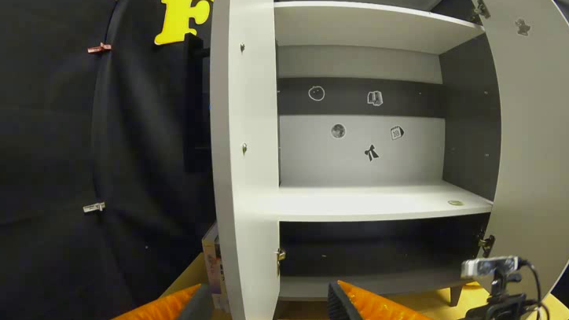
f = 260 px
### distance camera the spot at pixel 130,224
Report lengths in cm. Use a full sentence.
The z-distance from the camera to the spot at pixel 130,224 is 84.9 centimetres.

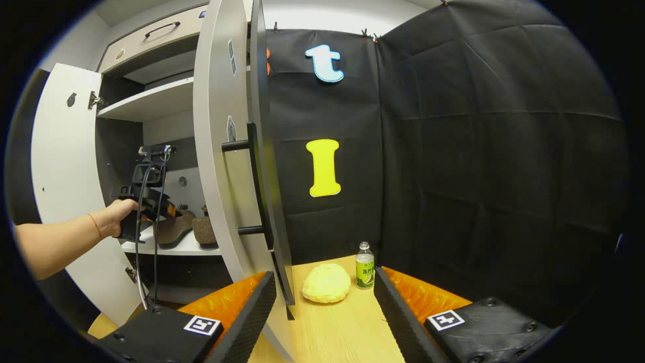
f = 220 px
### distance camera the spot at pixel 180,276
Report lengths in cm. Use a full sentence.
The z-distance from the camera to the spot at pixel 180,276 is 56.1 centimetres.

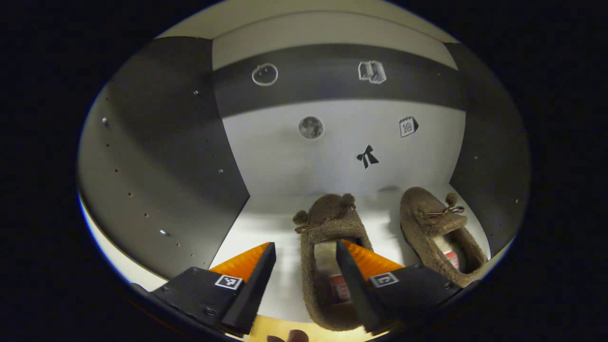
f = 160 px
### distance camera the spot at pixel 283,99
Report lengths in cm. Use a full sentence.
The z-distance from the camera to the spot at pixel 283,99 is 20.9 centimetres.

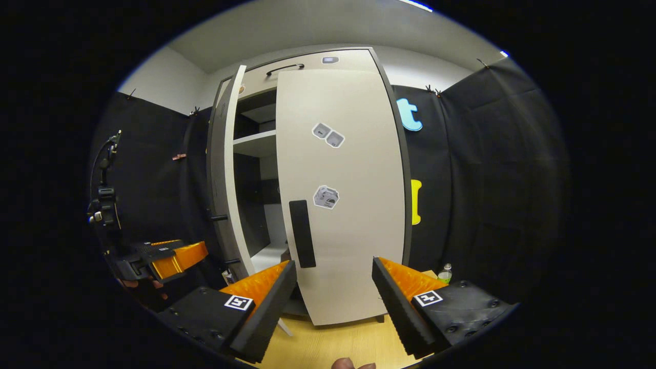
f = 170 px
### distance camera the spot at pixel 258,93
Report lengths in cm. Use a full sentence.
The z-distance from the camera to the spot at pixel 258,93 is 35.6 centimetres.

